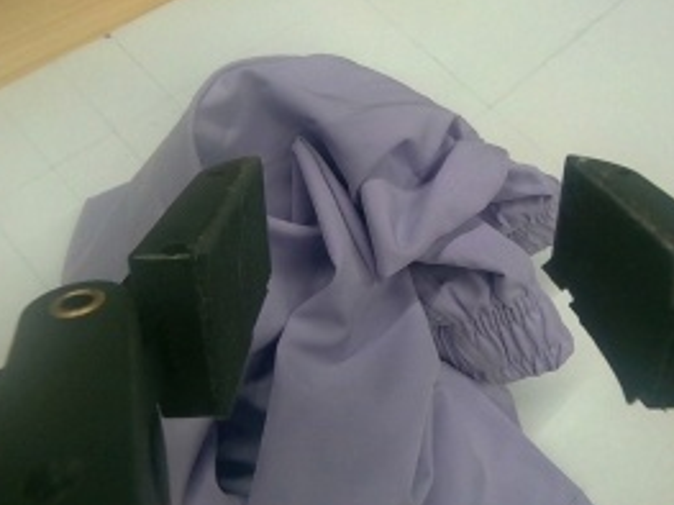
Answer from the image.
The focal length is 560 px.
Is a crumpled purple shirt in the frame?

yes

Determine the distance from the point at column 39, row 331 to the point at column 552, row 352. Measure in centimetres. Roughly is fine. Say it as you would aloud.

sixteen centimetres

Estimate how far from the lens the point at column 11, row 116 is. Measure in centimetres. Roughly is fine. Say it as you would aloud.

twenty-five centimetres

